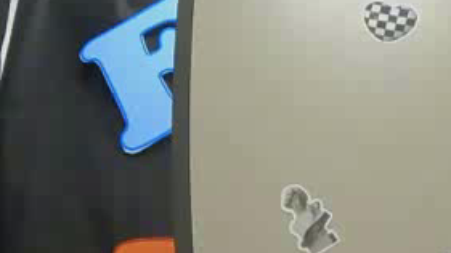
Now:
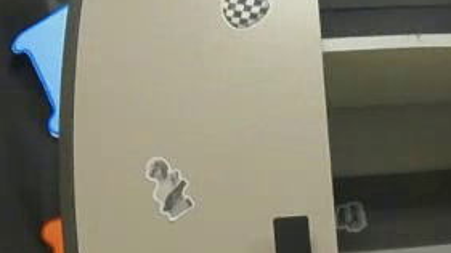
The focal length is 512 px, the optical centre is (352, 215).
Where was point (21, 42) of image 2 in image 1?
[89, 51]
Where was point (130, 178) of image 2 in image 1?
[263, 208]
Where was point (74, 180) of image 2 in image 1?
[190, 204]
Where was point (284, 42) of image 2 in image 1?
[436, 58]
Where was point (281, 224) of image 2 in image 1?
out of view
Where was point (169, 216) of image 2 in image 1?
out of view
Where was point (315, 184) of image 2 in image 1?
out of view
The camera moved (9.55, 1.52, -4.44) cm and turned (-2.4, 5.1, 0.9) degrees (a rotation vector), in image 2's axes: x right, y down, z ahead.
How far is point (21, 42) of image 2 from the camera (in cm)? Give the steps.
In image 1: (89, 51)
Lens distortion: too large to triangulate
Estimated depth ≈ 90.5 cm
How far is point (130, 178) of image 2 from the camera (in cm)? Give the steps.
In image 1: (263, 208)
Lens distortion: too large to triangulate
Estimated depth ≈ 44.5 cm
